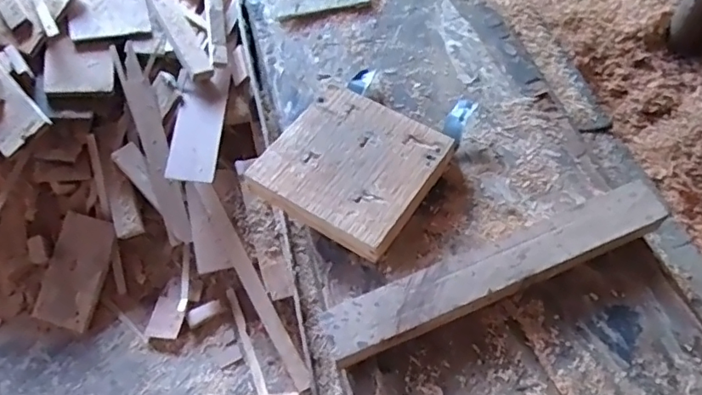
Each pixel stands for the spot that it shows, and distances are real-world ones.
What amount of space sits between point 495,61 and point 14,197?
1257 millimetres

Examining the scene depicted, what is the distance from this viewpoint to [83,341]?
141.2 centimetres

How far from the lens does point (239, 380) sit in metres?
1.34

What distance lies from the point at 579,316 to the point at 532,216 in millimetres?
139

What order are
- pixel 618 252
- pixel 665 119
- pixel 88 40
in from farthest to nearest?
pixel 88 40 > pixel 665 119 > pixel 618 252

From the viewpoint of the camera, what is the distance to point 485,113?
81.3 centimetres

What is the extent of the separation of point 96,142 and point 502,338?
48.99 inches

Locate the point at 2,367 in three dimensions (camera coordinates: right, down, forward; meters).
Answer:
(-0.865, 0.420, 1.382)

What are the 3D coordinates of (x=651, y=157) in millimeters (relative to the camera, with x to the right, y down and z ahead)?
(557, -73, 1034)

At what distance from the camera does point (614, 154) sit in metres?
0.82

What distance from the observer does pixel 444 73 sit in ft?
2.85

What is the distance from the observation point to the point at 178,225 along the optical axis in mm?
1456

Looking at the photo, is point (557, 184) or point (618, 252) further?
point (557, 184)

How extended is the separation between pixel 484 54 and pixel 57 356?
1265 millimetres

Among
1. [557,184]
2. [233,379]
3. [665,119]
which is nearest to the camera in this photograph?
[557,184]

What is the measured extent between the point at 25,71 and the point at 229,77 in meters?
0.55

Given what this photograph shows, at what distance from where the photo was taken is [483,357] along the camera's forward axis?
0.62m

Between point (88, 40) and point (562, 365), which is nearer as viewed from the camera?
point (562, 365)

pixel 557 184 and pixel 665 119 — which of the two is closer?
pixel 557 184

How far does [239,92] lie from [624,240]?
3.572ft

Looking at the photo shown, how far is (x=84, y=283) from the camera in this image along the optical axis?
1446 mm

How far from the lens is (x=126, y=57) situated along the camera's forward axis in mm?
1493

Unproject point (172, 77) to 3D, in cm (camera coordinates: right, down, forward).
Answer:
(-47.8, -32.3, 149.5)
